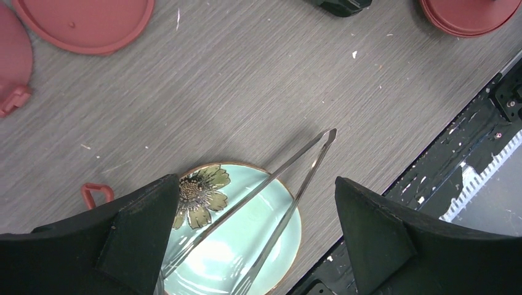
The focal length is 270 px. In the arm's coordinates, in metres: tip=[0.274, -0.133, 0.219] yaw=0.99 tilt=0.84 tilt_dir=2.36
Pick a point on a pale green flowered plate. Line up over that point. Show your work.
Pale green flowered plate: pixel (218, 184)
Going straight down, the gripper lands at: (225, 154)
Error right in the image ≈ -0.011 m
Error up in the image ≈ -0.037 m
Image right, in the arm's axes = (cos(yaw), sin(yaw)) = (cos(0.99), sin(0.99)) = (0.549, 0.836)
Image up, in the arm's axes = (-sin(yaw), cos(yaw)) = (-0.836, 0.549)
Move = error right × image right + error up × image up = -0.011 × (0.549, 0.836) + (-0.037) × (-0.836, 0.549) = (0.025, -0.030) m
Target = tip + move = (0.274, -0.133) + (0.025, -0.030) = (0.299, -0.163) m
Distance to move = √(0.025² + (-0.030)²) = 0.039 m
Lined up before moving (within 0.02 m)? 0.039 ≥ 0.02, so no
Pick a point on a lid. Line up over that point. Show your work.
Lid: pixel (91, 27)
Going straight down, the gripper lands at: (225, 154)
Error right in the image ≈ -0.150 m
Error up in the image ≈ 0.148 m
Image right, in the arm's axes = (cos(yaw), sin(yaw)) = (cos(0.99), sin(0.99)) = (0.549, 0.836)
Image up, in the arm's axes = (-sin(yaw), cos(yaw)) = (-0.836, 0.549)
Move = error right × image right + error up × image up = -0.150 × (0.549, 0.836) + 0.148 × (-0.836, 0.549) = (-0.206, -0.044) m
Target = tip + move = (0.274, -0.133) + (-0.206, -0.044) = (0.068, -0.177) m
Distance to move = √((-0.206)² + (-0.044)²) = 0.211 m
Lined up before moving (within 0.02 m)? 0.211 ≥ 0.02, so no
